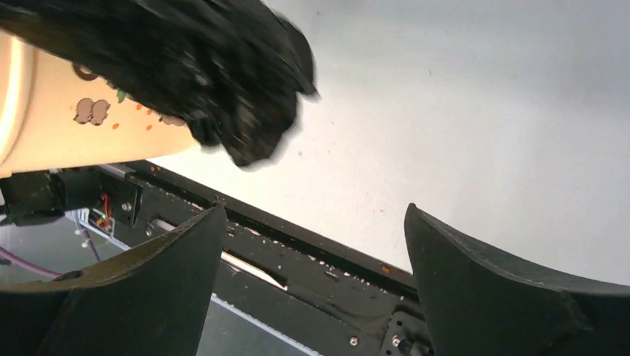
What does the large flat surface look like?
It is a plain, smooth, whitish tabletop with a dark frame along its edge.
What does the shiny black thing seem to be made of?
Thin plastic, like a bag
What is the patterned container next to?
It is next to a blurry, shiny black object.
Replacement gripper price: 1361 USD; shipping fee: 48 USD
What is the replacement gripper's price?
1361 USD
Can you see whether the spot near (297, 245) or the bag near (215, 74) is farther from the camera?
spot near (297, 245)
